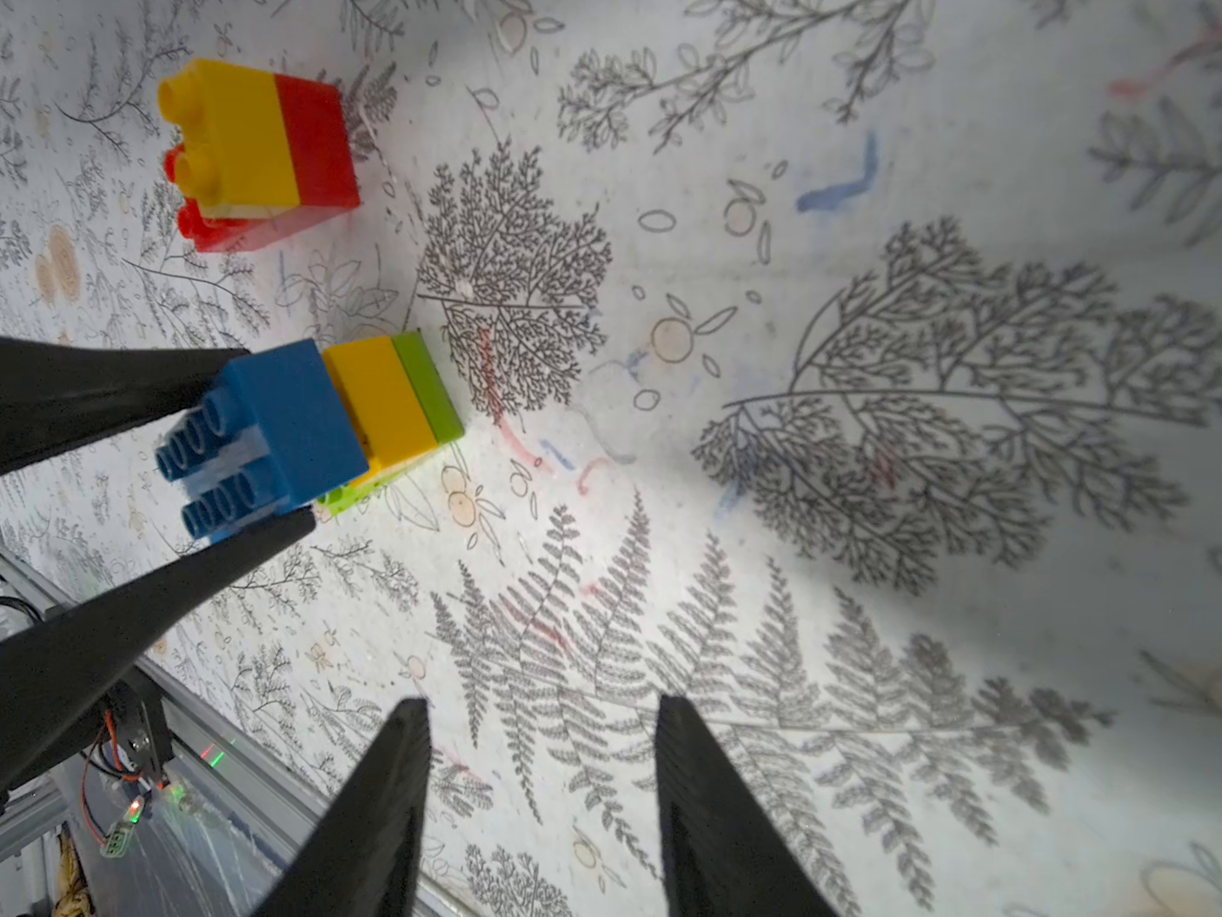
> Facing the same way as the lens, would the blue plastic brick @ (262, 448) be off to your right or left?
left
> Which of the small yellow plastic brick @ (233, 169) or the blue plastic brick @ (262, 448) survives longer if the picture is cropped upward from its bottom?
the small yellow plastic brick
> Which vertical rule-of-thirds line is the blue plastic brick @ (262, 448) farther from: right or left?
right
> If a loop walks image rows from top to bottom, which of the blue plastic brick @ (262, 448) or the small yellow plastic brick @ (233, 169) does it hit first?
the small yellow plastic brick
